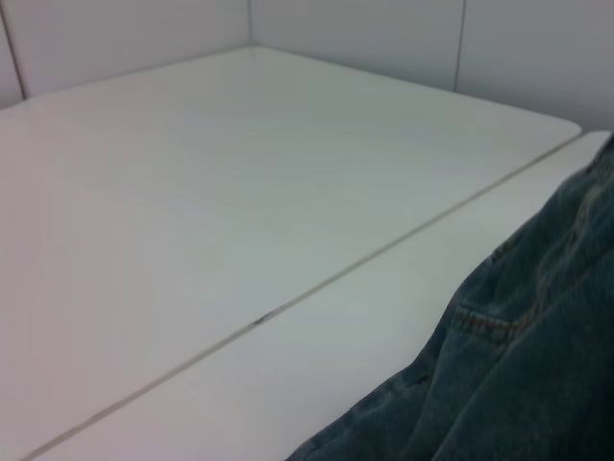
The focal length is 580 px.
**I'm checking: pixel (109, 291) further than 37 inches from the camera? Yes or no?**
No.

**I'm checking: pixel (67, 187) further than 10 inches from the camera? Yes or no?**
Yes.

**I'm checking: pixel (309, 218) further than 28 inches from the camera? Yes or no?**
No.

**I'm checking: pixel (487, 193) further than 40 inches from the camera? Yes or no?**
No.

